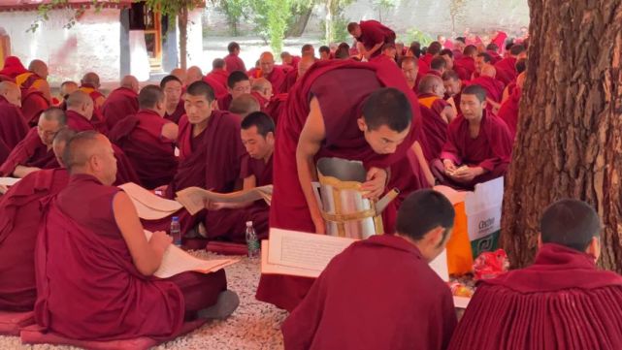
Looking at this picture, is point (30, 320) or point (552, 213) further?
point (30, 320)

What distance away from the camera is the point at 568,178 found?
3658 millimetres

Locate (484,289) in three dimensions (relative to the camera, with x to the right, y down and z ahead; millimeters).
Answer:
(480, 317, 2420)

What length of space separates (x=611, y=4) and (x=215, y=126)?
268 centimetres

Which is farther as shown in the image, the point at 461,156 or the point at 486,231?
the point at 461,156

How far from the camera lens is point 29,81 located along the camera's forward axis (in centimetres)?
867

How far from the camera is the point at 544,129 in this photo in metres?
3.73

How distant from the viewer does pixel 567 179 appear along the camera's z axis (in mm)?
3662

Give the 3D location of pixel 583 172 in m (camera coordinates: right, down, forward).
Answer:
(1.12, -0.01, 3.58)

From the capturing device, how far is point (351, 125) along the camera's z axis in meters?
3.61

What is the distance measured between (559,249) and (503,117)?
4300 millimetres

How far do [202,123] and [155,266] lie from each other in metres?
2.05

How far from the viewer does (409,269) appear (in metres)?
2.48

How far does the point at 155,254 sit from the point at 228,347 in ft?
1.62

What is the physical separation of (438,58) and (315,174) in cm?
599

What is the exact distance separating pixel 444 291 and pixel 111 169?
1718mm

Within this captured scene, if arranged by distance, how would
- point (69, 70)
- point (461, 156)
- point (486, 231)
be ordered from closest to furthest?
point (486, 231) < point (461, 156) < point (69, 70)

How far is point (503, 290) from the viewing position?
2361mm

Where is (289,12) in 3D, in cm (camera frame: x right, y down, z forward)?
(-57, -433, 2325)

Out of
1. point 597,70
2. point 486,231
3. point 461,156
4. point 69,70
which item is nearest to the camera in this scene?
point 597,70

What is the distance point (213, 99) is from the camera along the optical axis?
5.67 m

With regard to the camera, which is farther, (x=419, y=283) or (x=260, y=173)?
(x=260, y=173)

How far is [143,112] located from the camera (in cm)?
627
